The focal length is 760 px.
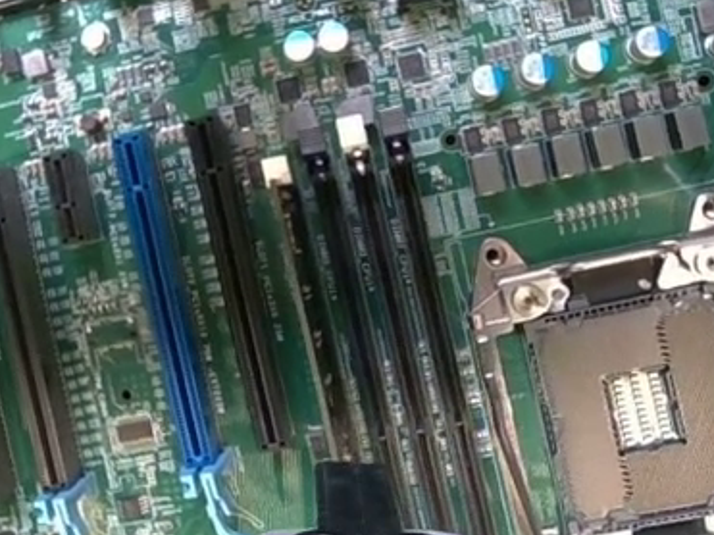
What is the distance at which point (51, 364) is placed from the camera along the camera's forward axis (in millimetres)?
208

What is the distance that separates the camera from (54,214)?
196mm

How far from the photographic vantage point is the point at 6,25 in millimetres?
202

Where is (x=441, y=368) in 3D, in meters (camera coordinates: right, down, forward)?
(0.022, 0.026, 0.205)

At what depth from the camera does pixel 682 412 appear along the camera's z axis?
20.6cm

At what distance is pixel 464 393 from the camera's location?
20.8 cm

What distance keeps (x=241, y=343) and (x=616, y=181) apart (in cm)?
10.7

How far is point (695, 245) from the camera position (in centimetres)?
19.9

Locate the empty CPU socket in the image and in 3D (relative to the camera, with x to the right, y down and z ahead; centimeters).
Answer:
(641, 393), at (7.4, 3.2, 20.7)

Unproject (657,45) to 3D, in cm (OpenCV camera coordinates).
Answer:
(7.5, -5.6, 19.1)

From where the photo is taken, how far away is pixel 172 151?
0.205 meters

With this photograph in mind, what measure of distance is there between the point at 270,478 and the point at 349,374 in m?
0.037

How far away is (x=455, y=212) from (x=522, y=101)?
0.034 meters

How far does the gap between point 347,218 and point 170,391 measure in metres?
0.066

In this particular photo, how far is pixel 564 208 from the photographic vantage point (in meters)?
0.204
